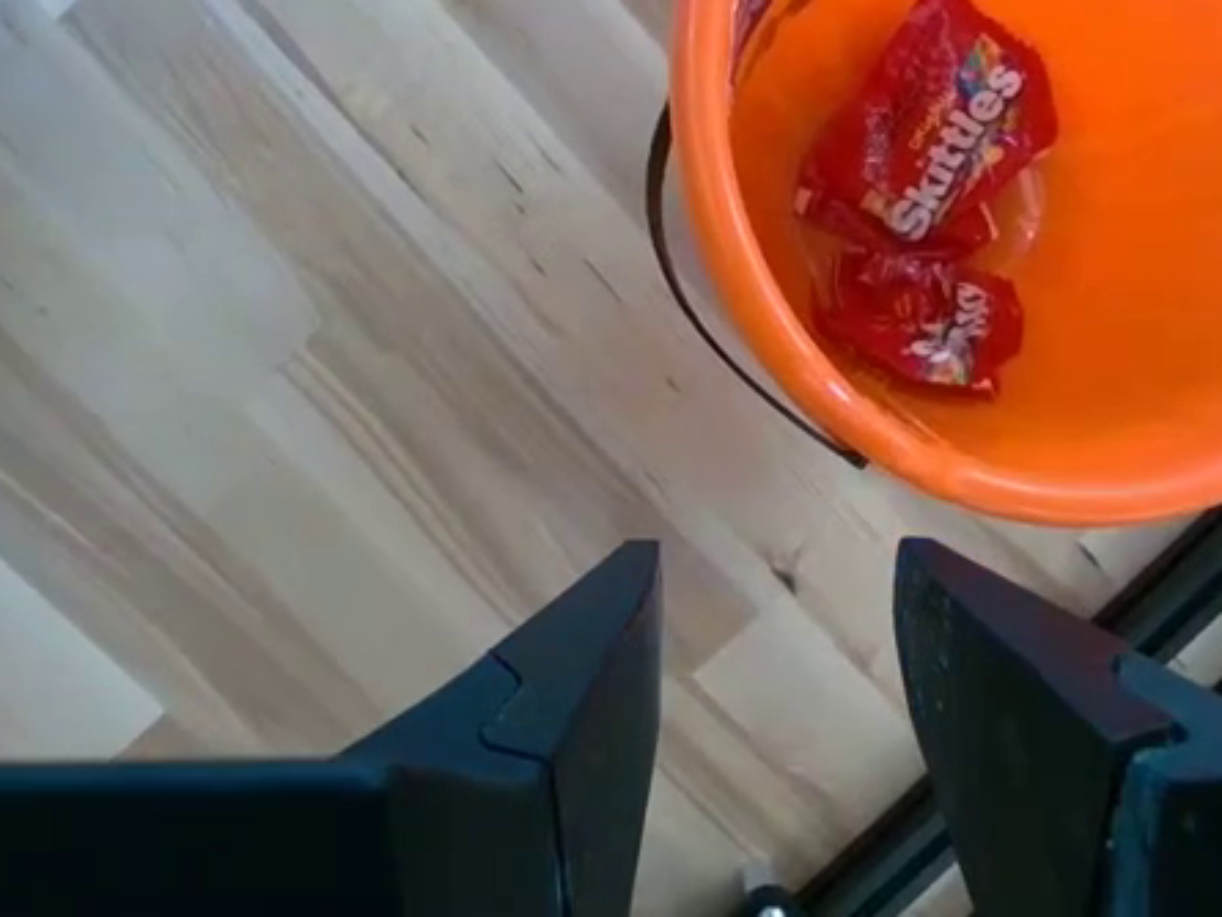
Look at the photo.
[INFO] the red packet at column 943, row 130_width (cm): 7.5
[INFO] measured depth of the red packet at column 943, row 130 (cm): 27.4
